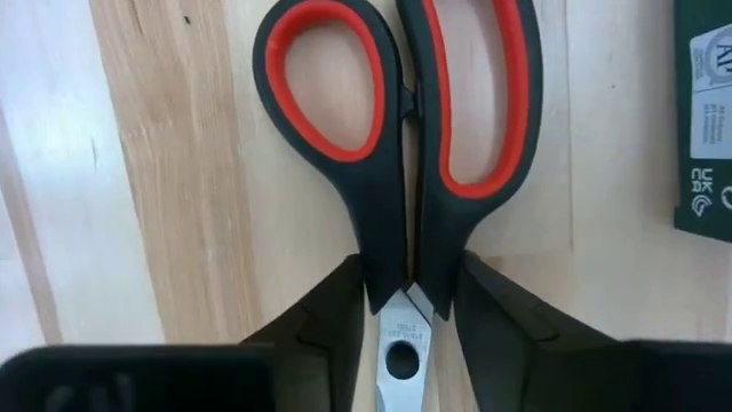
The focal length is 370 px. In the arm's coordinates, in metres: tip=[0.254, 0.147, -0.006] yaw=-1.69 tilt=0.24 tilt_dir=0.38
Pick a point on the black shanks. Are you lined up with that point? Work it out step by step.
Black shanks: at (387, 270)
Going straight down, the gripper lands at: (405, 270)
Error right in the image ≈ -0.005 m
Error up in the image ≈ 0.002 m
Image right, in the arm's axes = (cos(yaw), sin(yaw)) = (cos(-1.69), sin(-1.69)) = (-0.119, -0.993)
Image up, in the arm's axes = (-sin(yaw), cos(yaw)) = (0.993, -0.119)
Move = error right × image right + error up × image up = -0.005 × (-0.119, -0.993) + 0.002 × (0.993, -0.119) = (0.003, 0.005) m
Target = tip + move = (0.254, 0.147) + (0.003, 0.005) = (0.257, 0.152) m
Distance to move = √(0.003² + 0.005²) = 0.006 m
Lined up (within 0.02 m)? 0.006 < 0.02, so yes
